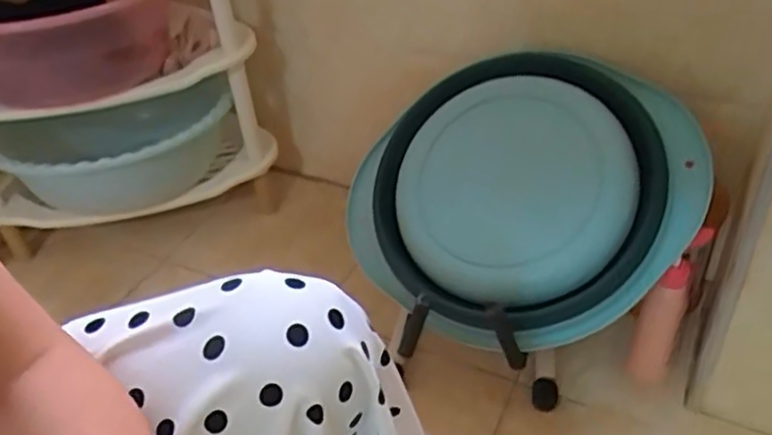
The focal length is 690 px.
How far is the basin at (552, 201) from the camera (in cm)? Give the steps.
Edge pixels: (347, 201), (711, 201)
True span ~ 43.6 cm
Apparent span = 711 - 347 = 364 px
Depth = focal length * true span / apparent span = 690 * 43.6 / 364 = 82.6 cm
